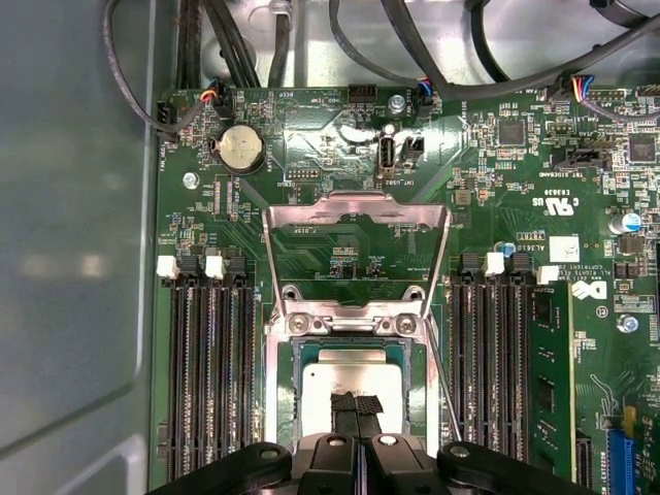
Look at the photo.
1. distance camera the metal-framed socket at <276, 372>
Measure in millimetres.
180mm
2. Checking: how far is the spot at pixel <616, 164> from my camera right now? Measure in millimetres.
182mm
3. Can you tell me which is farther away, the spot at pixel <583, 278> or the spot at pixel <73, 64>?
The spot at pixel <583, 278>
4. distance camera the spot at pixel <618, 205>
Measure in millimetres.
181mm
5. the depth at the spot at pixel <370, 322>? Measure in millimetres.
175mm
